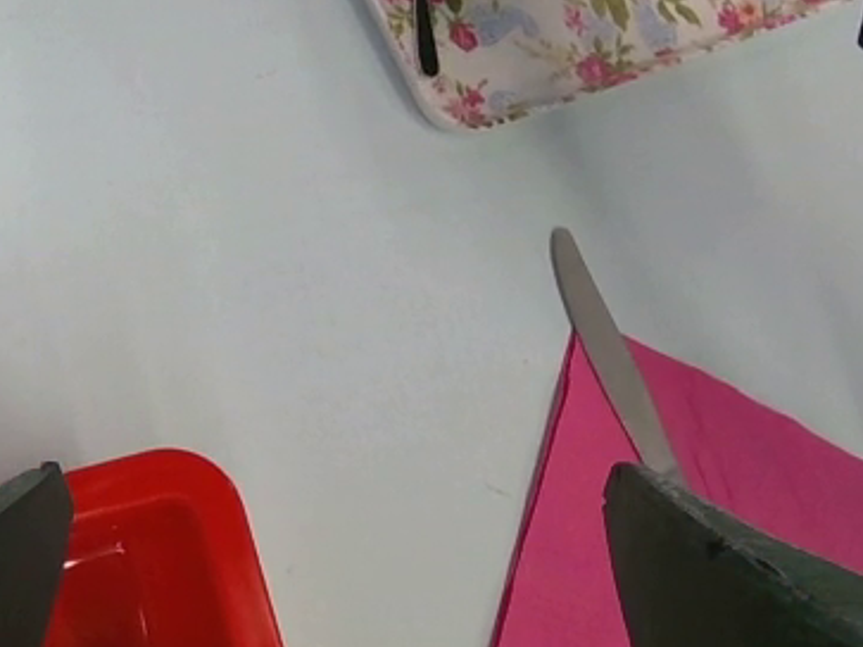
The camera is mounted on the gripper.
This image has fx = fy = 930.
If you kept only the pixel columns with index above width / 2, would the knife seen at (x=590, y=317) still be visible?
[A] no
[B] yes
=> B
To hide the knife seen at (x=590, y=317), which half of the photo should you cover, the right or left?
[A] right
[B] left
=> A
